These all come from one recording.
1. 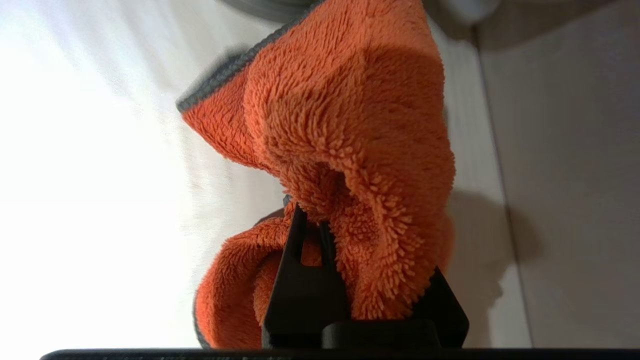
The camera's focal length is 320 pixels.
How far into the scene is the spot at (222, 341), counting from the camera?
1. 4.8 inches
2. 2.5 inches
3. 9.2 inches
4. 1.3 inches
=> 1.
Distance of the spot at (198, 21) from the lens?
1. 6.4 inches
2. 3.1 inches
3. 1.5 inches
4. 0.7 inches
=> 1.
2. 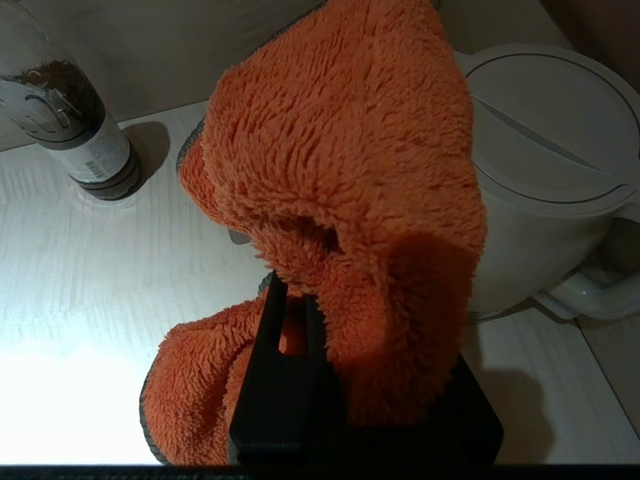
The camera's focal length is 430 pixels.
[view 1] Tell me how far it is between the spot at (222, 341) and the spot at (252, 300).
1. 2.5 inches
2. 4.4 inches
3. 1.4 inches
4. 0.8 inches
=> 4.
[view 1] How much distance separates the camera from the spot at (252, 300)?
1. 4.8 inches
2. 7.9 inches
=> 1.
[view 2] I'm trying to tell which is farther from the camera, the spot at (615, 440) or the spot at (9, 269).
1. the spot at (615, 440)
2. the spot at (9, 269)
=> 2.
